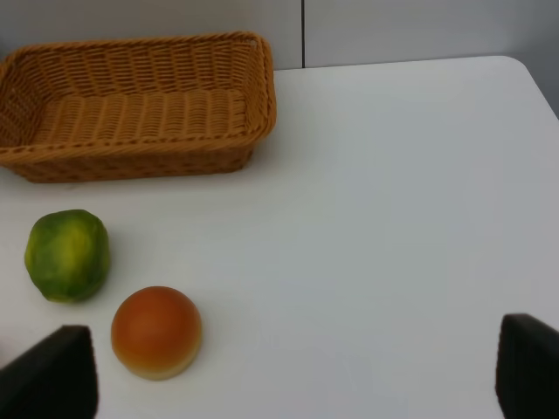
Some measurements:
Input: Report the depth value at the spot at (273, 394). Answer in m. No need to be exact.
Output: It's about 0.39 metres away.
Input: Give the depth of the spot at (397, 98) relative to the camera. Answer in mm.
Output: Roughly 634 millimetres from the viewpoint.
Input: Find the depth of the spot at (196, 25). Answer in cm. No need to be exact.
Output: Somewhere near 63 centimetres.
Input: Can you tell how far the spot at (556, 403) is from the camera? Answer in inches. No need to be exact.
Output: The depth is 4 inches.
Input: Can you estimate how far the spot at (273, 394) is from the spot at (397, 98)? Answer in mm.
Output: Approximately 392 millimetres.
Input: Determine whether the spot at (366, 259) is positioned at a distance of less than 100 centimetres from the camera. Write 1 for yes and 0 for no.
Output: 1
